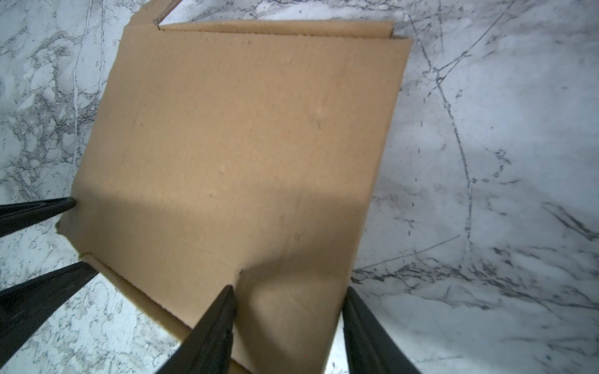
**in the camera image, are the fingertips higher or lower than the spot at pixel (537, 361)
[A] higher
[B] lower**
[A]

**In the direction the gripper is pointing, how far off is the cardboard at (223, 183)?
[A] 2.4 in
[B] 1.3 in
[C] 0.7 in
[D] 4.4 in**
[B]

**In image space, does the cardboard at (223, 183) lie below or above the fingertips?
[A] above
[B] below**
[A]

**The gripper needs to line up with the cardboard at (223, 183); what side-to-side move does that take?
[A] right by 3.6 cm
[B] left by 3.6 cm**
[B]

